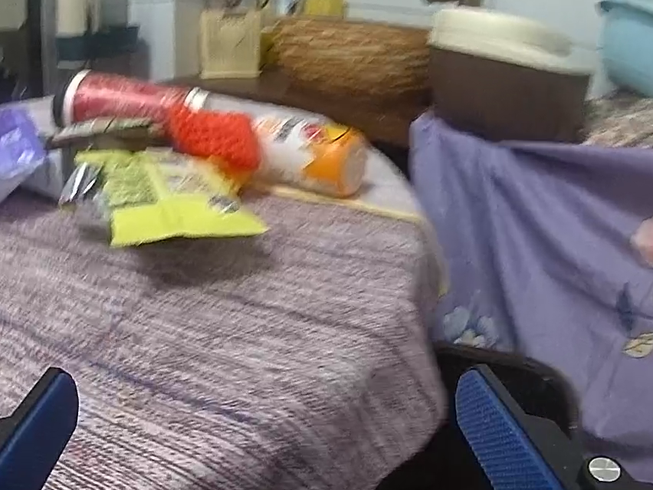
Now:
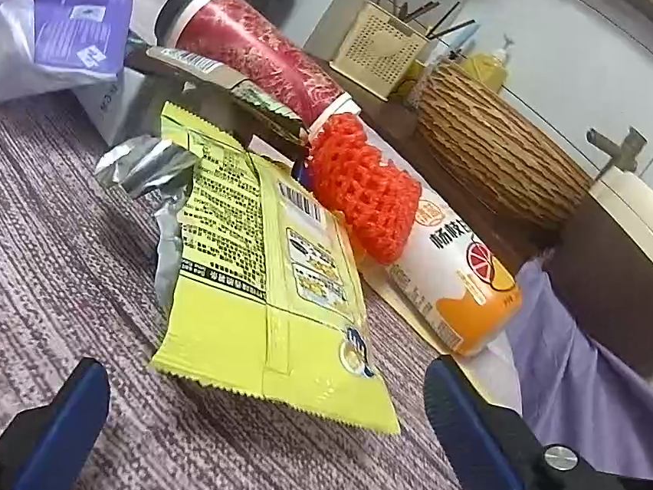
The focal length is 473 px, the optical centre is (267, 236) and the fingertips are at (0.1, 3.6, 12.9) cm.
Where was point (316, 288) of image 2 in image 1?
[188, 188]
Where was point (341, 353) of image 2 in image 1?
[209, 207]
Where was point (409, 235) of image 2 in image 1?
[259, 144]
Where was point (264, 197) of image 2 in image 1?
[145, 166]
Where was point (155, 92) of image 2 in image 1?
[71, 156]
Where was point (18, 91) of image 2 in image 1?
out of view
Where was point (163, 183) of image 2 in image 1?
[91, 187]
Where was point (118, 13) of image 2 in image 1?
[26, 129]
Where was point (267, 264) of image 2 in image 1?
[155, 189]
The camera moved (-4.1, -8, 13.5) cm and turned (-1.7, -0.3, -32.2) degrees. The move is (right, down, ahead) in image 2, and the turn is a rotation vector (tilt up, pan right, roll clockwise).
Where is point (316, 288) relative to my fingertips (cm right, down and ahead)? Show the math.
Same point in image 1: (188, 188)
Lens distortion: small
Without the rotation = (188, 188) rotated by (1.7, 0.3, 32.2) degrees = (232, 140)
Disparity in y = 140 − 288 = -148 px
Pixels from centre = 140 − 236 = -96 px
Depth = (focal length × move down − pixels from centre × move ahead) / disparity = (473 × (-8) − (-96) × 13.5) / (-148) = (-3784 − (-1296)) / (-148) = -2488 / (-148) = 16.8 cm
Right of the camera = (x − centre x) × depth / focal length = (316 − 267) × 16.8 / 473 = 1.7 cm
Down from the camera = (y − centre y) × depth / focal length = (288 − 236) × 16.8 / 473 = 1.8 cm
From the fingertips = (right, down, depth) − fingertips = (1.7, 1.8, 16.8) − (0.1, 3.6, 12.9) = (1.6, -1.8, 3.9) cm
Between the fingers? no
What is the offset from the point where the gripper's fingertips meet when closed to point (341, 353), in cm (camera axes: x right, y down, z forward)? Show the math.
Same point in image 1: (209, 207)
Lens distortion: small
Without the rotation = (209, 207) rotated by (1.7, 0.3, 32.2) degrees = (239, 168)
Disparity in y = 168 − 353 = -185 px
Pixels from centre = 168 − 236 = -68 px
Depth = (focal length × move down − pixels from centre × move ahead) / disparity = (473 × (-8) − (-68) × 13.5) / (-185) = (-3784 − (-918)) / (-185) = -2866 / (-185) = 15.5 cm
Right of the camera ≈ 2.5 cm
Down from the camera ≈ 4.0 cm
From the fingertips = (right, down, depth) − fingertips = (2.5, 4.0, 15.5) − (0.1, 3.6, 12.9) = (2.4, 0.4, 2.6) cm
Between the fingers? no
